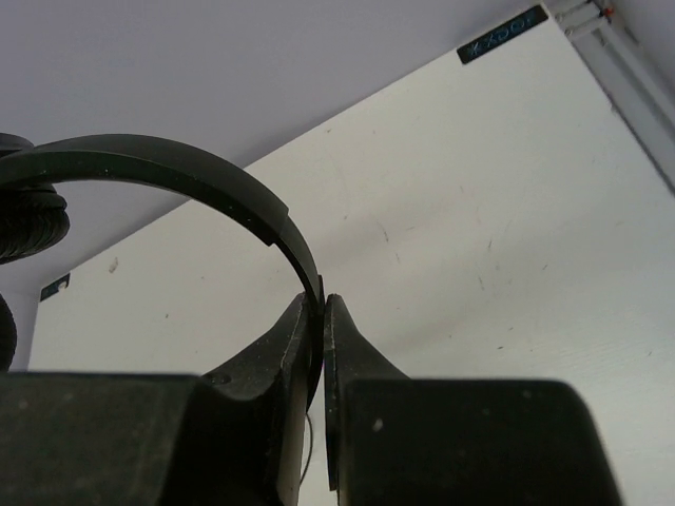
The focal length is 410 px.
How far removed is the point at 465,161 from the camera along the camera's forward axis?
49.3 cm

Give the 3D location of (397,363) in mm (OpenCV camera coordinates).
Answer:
(65, 115, 456)

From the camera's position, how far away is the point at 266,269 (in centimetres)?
60.0

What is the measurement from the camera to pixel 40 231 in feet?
0.426

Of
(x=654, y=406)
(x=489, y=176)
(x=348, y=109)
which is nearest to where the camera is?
(x=654, y=406)

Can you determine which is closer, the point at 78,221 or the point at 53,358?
the point at 78,221

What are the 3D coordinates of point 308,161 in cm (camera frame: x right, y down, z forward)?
(-4.5, -14.8, 62.8)

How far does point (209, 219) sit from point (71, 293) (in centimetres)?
39.9

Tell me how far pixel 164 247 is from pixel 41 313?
0.393 m

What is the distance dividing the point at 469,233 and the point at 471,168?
0.272ft

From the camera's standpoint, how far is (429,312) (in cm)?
45.6

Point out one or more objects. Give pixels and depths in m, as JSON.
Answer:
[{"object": "headband", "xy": [190, 169], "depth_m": 0.112}]

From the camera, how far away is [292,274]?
57.1cm

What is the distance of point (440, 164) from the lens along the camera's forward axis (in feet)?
1.672

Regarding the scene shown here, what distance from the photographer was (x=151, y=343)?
2.221 ft

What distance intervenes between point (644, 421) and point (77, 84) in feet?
2.326

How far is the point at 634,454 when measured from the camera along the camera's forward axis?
33.0 centimetres
